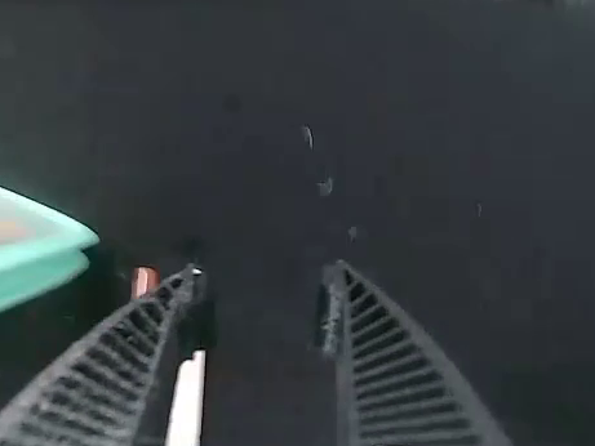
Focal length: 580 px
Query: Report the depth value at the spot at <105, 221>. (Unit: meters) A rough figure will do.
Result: 0.28
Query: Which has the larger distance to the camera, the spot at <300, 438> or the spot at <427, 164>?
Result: spot at <427, 164>
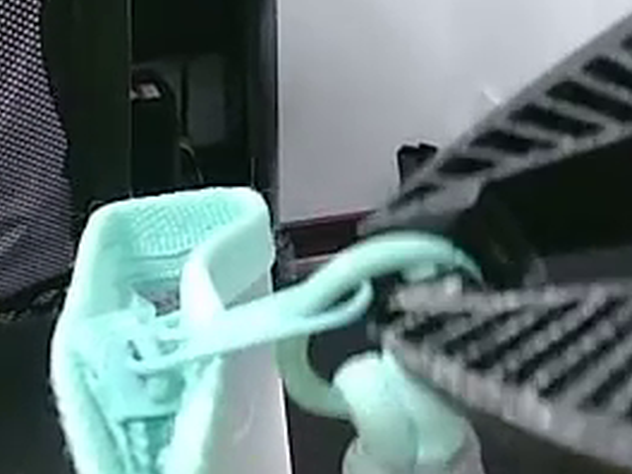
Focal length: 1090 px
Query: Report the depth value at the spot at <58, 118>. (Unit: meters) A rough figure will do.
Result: 0.64
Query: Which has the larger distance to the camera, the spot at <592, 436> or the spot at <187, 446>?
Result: spot at <187, 446>
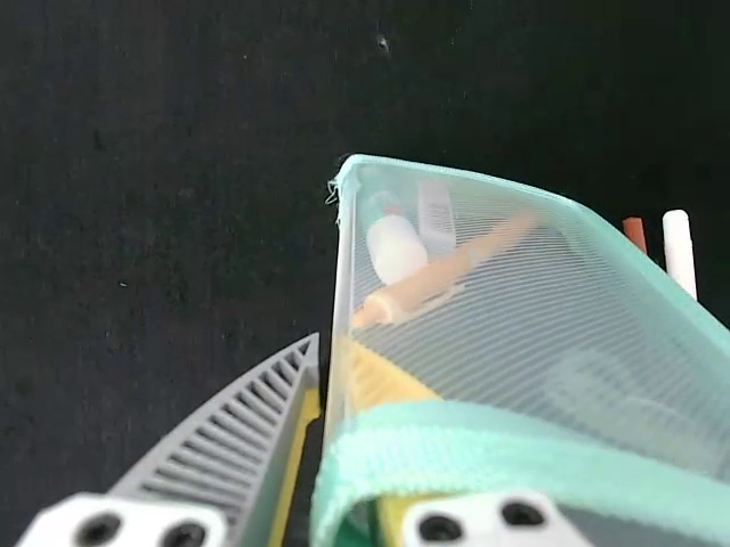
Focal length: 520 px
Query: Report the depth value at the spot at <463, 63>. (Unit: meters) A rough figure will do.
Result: 0.22
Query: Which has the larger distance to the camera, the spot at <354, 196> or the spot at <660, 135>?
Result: spot at <660, 135>
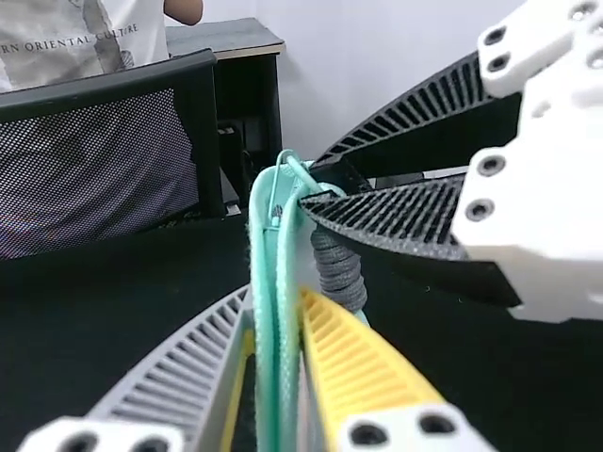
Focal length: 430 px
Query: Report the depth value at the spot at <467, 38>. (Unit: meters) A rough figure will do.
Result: 0.98
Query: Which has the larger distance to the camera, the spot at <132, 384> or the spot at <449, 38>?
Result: spot at <449, 38>
